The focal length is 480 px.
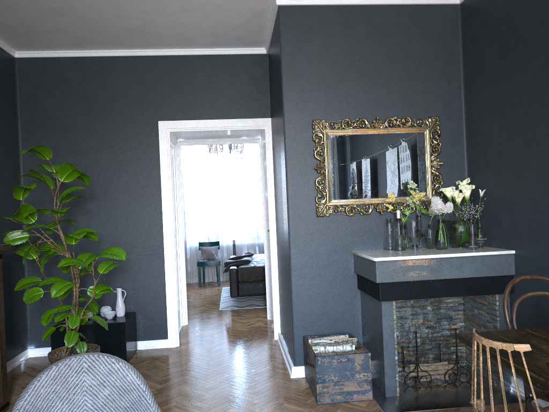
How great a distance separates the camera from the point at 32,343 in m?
4.70

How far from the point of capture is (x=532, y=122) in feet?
9.97

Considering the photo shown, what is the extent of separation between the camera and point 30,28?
13.6 feet

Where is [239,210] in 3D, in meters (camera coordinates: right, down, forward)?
(-0.68, -0.07, 9.37)

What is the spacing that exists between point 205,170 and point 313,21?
5.86 meters

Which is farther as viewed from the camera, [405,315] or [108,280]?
[108,280]

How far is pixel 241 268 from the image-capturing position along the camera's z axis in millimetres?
6728

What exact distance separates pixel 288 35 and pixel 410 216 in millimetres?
1756

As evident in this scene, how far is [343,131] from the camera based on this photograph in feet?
12.4

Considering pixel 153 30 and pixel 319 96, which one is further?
pixel 153 30

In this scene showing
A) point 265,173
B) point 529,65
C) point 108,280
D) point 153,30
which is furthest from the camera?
point 265,173

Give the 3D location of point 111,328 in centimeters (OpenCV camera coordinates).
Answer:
(-146, 103, 425)

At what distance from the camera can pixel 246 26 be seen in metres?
4.30

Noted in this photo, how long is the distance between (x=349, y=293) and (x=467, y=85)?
193 centimetres

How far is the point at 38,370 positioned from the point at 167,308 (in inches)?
48.8

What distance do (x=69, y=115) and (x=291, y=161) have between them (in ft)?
7.99

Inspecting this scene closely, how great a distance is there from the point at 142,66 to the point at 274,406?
347 centimetres

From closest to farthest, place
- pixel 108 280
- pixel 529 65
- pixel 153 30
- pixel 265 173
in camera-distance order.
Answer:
1. pixel 529 65
2. pixel 153 30
3. pixel 108 280
4. pixel 265 173

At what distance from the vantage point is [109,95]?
4.76 meters

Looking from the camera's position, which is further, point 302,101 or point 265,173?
point 265,173

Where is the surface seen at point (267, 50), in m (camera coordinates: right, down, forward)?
(-0.07, -1.65, 4.81)

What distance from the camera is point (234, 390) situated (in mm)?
3539

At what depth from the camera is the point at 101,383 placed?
175cm
